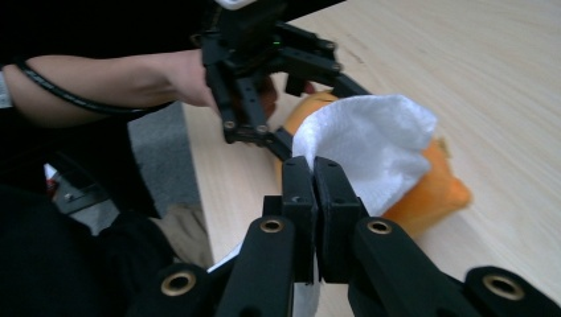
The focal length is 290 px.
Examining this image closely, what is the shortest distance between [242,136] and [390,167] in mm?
99

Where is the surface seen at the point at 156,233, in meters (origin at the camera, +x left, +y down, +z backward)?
(0.159, 0.097, -0.370)

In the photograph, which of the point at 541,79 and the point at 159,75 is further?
the point at 541,79

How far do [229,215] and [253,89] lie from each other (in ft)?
0.453

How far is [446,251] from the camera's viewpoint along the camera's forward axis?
226 mm

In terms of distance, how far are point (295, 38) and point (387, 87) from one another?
7.19 inches

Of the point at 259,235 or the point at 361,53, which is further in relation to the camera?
the point at 361,53

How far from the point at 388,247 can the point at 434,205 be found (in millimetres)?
141

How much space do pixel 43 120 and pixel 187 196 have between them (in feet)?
2.818

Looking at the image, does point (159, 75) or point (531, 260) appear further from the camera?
point (159, 75)

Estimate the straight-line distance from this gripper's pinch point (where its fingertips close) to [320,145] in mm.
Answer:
24

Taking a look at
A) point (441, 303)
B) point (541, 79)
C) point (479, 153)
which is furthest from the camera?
point (541, 79)

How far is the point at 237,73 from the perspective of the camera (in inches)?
8.31

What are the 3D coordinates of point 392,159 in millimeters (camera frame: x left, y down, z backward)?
(-61, 0, -156)

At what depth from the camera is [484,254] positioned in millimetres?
220

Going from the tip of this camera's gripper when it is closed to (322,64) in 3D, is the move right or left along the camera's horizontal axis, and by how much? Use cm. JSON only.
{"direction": "right", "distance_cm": 2.3}

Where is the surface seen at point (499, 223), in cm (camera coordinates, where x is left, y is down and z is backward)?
(-17.8, 5.3, -23.2)

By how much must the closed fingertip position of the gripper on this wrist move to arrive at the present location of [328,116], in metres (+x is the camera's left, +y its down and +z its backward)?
(-0.014, -0.026, -0.020)

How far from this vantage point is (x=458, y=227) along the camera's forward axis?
0.236 m

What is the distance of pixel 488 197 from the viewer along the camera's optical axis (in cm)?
24.8

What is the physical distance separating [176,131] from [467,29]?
131.1cm

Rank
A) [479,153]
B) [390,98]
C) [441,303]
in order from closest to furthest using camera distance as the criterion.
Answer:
1. [441,303]
2. [390,98]
3. [479,153]

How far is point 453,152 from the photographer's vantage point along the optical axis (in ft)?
0.930

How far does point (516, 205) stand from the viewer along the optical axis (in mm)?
239

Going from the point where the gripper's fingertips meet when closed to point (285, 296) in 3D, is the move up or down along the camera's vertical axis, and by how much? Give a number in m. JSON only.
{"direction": "down", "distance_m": 0.017}

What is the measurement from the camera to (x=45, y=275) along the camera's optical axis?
236 mm

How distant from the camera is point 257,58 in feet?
0.714
